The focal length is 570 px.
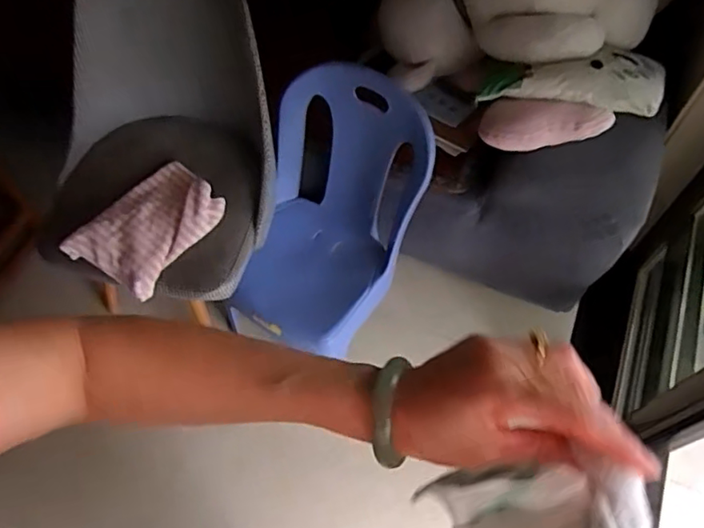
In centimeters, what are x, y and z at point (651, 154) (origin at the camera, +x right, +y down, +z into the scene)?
(56.0, -20.4, 107.2)

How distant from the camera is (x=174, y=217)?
44.12 inches

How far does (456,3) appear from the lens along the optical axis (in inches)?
48.73

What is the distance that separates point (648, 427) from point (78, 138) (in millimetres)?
1298

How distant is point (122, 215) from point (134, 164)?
250mm

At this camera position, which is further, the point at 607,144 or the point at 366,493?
the point at 366,493

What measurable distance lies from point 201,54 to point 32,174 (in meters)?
0.78

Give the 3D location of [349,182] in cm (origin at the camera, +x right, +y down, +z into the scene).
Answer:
(-0.6, -17.8, 124.7)

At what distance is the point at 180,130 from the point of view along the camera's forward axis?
1.29 metres

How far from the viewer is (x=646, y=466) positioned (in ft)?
0.95

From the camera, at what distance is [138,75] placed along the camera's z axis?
1.24 m

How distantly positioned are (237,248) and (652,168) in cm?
80.1

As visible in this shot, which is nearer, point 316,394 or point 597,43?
point 316,394

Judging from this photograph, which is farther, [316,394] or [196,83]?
[196,83]

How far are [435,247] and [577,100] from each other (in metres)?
0.43

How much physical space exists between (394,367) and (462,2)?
3.582ft

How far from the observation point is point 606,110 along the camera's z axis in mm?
1058

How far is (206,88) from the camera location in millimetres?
1239

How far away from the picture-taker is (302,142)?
3.968 feet

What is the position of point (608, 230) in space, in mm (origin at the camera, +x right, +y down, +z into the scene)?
(515, -67, 1154)

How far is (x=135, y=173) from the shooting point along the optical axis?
4.319 ft

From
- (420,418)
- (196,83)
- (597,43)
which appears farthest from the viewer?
(196,83)

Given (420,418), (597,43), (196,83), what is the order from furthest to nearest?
(196,83) > (597,43) > (420,418)
